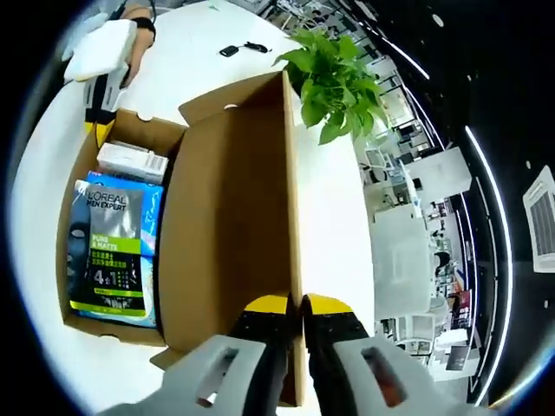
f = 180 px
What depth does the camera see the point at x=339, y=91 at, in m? Roughly 0.343 m from the viewpoint.
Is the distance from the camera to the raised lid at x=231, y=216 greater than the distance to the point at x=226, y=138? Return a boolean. false
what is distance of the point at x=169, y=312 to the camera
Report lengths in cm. It's about 14.6 cm away.
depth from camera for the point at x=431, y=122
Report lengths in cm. It's 348.3 cm away.
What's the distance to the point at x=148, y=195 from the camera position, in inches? Its depth is about 7.6 in.
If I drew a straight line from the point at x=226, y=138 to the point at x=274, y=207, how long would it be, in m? Around 0.113 m.
